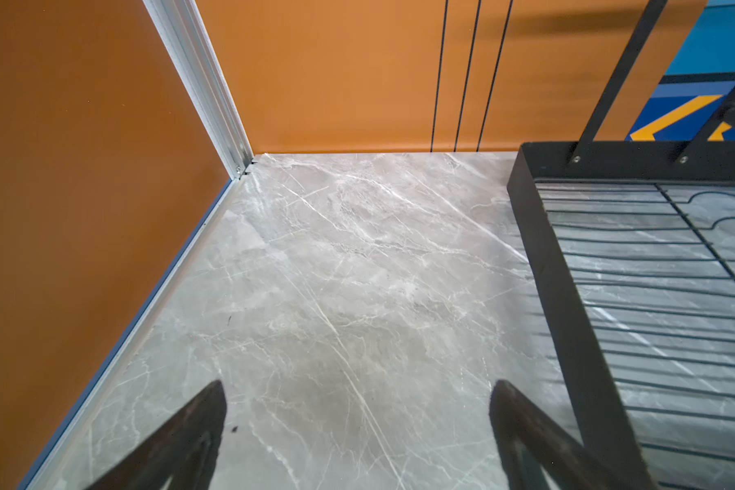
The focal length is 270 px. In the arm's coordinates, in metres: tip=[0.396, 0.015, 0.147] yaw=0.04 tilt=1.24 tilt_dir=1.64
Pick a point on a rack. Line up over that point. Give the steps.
Rack: at (545, 254)
Where the gripper would land: (374, 460)
Gap right in the picture: about 0.144 m
Gap up in the picture: about 0.116 m
Picture right, in the arm's axes = (cos(yaw), sin(yaw)) = (cos(0.04), sin(0.04)) = (0.999, 0.040)
Picture up, in the arm's axes = (-sin(yaw), cos(yaw)) = (-0.040, 0.999)
Move = gap right * picture right + gap up * picture up = 0.144 * (0.999, 0.040) + 0.116 * (-0.040, 0.999) = (0.139, 0.122) m
Target = tip + move = (0.396, 0.015) + (0.139, 0.122) = (0.535, 0.137) m
Distance to move = sqrt(0.139^2 + 0.122^2) = 0.185 m
Lined up to begin with (within 0.02 m)? 0.185 >= 0.02, so no
